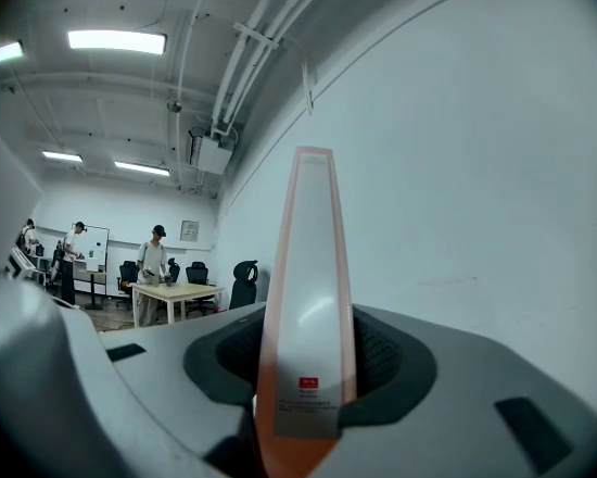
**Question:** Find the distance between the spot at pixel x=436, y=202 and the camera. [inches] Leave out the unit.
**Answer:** 14

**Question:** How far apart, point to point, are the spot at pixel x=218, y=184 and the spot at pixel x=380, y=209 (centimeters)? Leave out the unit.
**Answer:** 475

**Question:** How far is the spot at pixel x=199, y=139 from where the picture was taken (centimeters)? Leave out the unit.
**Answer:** 215

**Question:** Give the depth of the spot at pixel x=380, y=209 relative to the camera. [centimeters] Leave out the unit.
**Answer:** 51

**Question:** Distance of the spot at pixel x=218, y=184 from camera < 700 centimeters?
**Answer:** Yes.

